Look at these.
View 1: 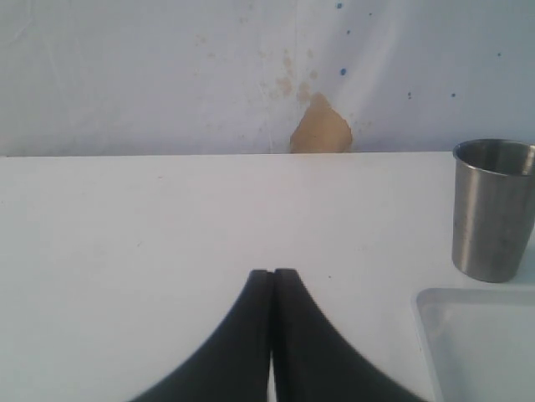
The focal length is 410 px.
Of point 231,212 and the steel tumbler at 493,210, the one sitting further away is point 231,212.
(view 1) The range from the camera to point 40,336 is thirty-seven centimetres.
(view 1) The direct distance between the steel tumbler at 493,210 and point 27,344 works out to forty-three centimetres.
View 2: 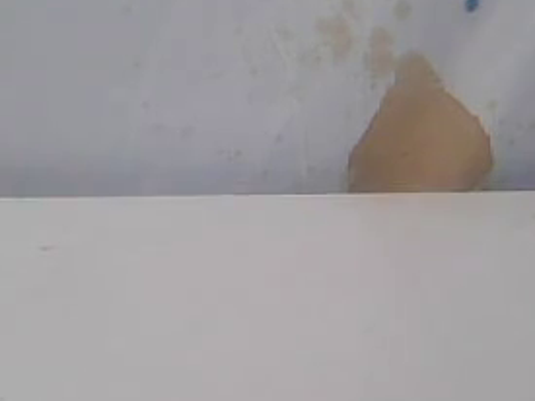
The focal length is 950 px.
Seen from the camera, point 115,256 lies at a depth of sixty-six centimetres.
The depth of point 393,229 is sixty-eight centimetres.
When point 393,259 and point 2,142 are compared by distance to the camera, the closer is point 393,259.
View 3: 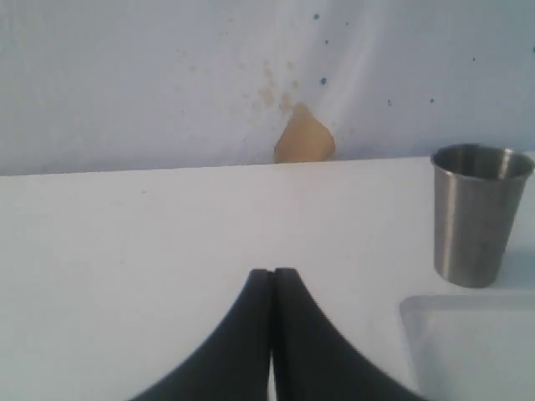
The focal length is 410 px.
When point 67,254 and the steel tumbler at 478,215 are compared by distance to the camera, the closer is the steel tumbler at 478,215.
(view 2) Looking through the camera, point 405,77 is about seventy-three centimetres away.
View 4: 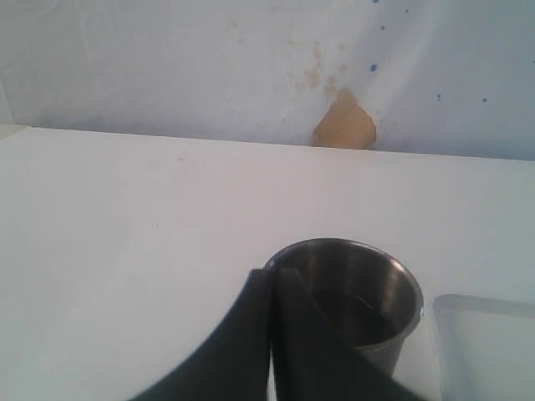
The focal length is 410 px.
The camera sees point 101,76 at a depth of seventy-seven centimetres.
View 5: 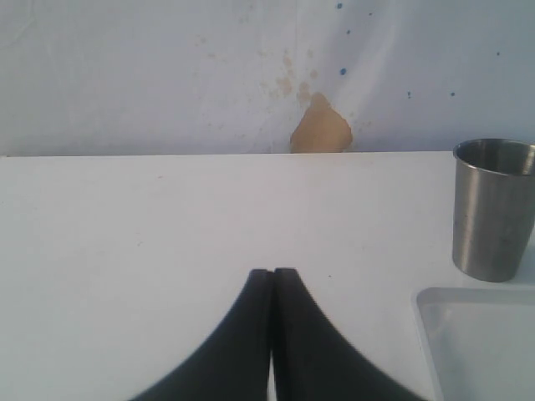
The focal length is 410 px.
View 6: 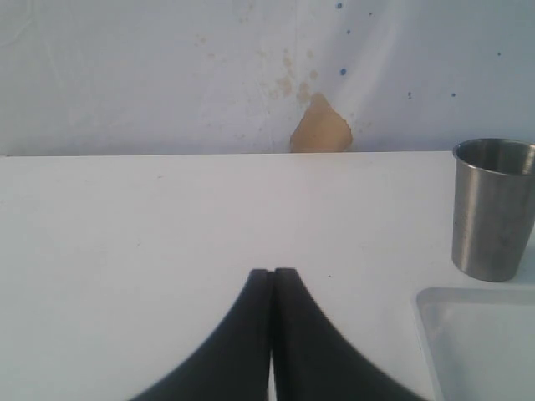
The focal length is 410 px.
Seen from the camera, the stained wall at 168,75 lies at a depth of seventy-two centimetres.
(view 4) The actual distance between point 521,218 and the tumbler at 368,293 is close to thirty-seven centimetres.
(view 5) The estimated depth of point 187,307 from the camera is thirty-nine centimetres.
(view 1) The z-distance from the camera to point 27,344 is thirty-six centimetres.
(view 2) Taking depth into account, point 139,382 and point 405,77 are thirty-four centimetres apart.
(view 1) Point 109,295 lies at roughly forty-two centimetres from the camera.
